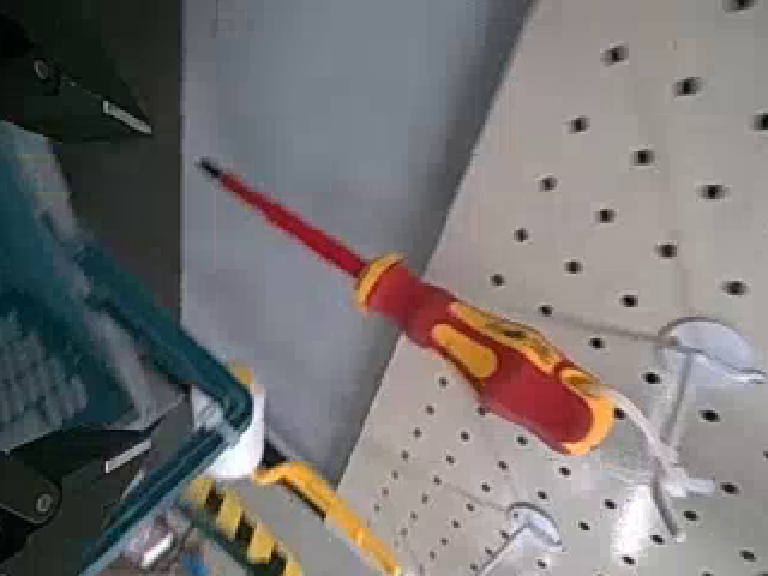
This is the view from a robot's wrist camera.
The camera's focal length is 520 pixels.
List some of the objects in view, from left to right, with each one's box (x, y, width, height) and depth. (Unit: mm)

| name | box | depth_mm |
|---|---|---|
| red and yellow screwdriver | [199, 158, 415, 298] | 170 |
| white pegboard hook | [478, 502, 84, 74] | 335 |
| white pegboard hook | [650, 317, 116, 225] | 222 |

